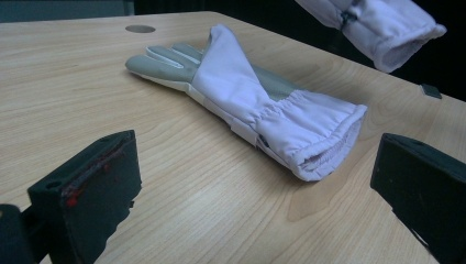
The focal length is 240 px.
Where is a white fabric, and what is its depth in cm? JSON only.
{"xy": [306, 124], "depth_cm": 18.2}
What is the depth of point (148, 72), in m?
0.251
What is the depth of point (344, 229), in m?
0.148
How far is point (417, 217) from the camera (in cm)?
7.2
